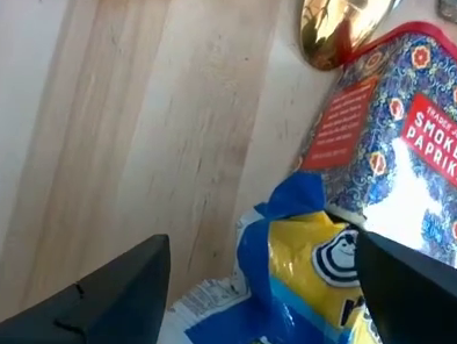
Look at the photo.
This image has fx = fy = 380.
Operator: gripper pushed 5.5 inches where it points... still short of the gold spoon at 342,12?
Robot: no
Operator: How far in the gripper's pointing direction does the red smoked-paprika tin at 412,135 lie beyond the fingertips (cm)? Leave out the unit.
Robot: 3.1
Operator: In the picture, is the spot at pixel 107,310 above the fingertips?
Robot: no
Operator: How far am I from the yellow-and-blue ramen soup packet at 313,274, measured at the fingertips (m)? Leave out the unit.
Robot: 0.013
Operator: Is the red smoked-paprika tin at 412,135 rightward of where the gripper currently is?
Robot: yes
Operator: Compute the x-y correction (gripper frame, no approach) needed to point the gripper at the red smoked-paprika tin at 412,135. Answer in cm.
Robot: right by 4.9, up by 2.8
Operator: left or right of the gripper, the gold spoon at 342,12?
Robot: right
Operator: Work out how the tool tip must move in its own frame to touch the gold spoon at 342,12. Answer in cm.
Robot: right by 3.5, up by 7.0, forward by 8.2
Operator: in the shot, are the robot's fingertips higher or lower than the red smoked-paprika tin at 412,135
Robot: lower
